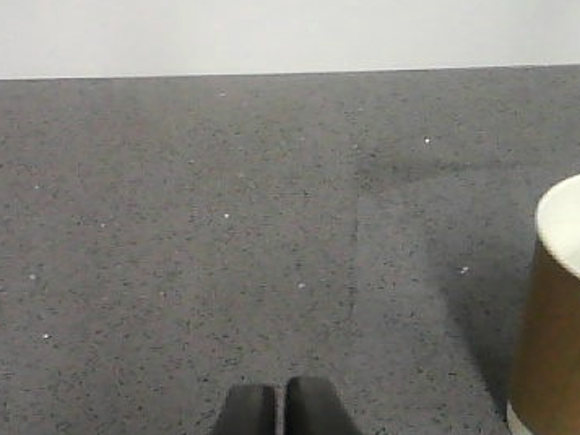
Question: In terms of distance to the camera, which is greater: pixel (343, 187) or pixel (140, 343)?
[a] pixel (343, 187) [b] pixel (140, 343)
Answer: a

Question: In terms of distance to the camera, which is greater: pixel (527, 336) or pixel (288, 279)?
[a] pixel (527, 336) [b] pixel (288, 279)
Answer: b

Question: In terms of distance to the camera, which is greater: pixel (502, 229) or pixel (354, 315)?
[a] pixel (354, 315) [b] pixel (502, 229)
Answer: b

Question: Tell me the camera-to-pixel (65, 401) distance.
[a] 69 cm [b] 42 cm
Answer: b

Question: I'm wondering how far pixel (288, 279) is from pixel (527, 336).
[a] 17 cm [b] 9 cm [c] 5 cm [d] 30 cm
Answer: a

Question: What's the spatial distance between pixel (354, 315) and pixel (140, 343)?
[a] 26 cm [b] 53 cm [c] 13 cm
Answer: c

